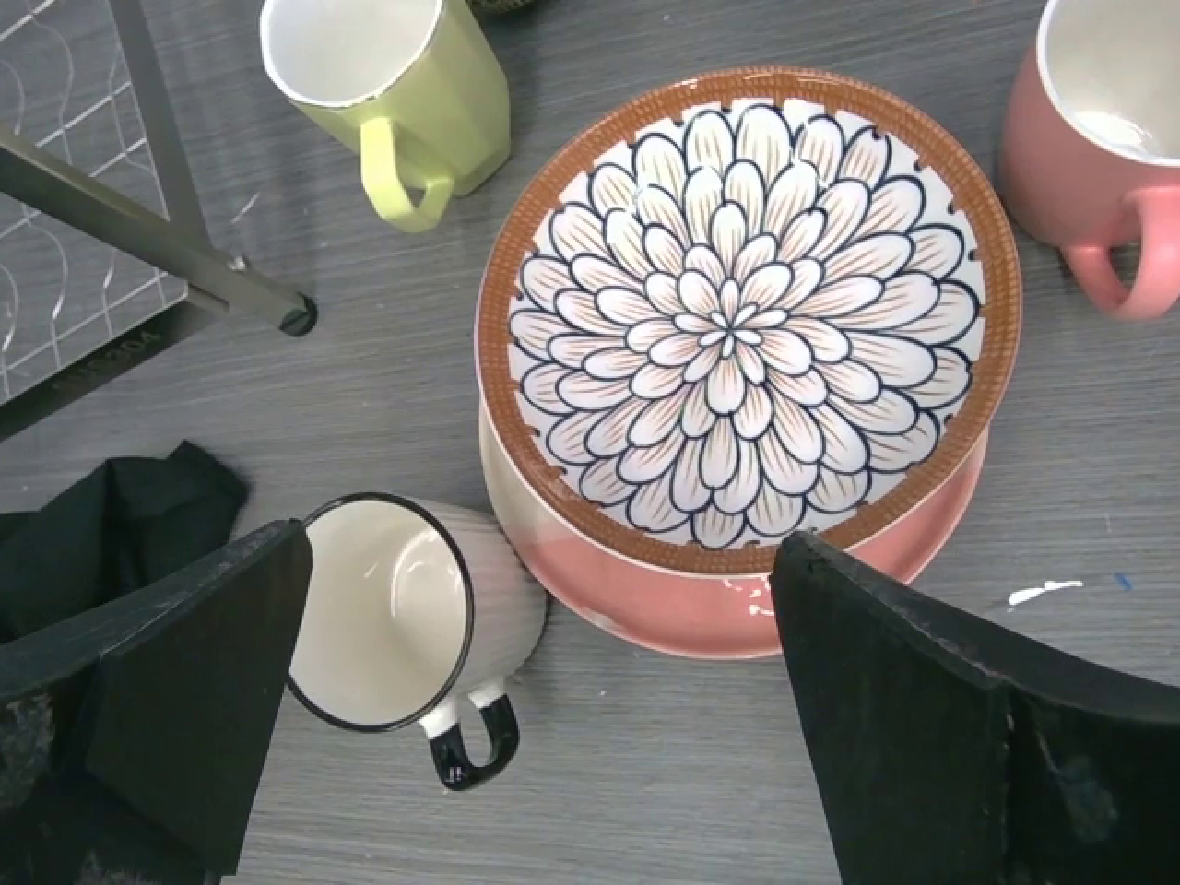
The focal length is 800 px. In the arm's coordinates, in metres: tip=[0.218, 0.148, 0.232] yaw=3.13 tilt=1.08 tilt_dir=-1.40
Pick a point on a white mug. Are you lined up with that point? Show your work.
White mug: at (423, 618)
Going straight down, the gripper lands at: (681, 568)
Error right in the image: about -0.118 m
Error up in the image: about -0.019 m
Image right, in the arm's axes = (cos(yaw), sin(yaw)) = (cos(3.13), sin(3.13)) = (-1.000, 0.012)
Image up, in the arm's axes = (-sin(yaw), cos(yaw)) = (-0.012, -1.000)
Move = error right * image right + error up * image up = -0.118 * (-1.000, 0.012) + (-0.019) * (-0.012, -1.000) = (0.118, 0.018) m
New position = tip + move = (0.218, 0.148) + (0.118, 0.018) = (0.336, 0.166) m
Length of the move = sqrt(0.118^2 + 0.018^2) = 0.119 m
Lined up (within 0.02 m)? 0.119 >= 0.02, so no
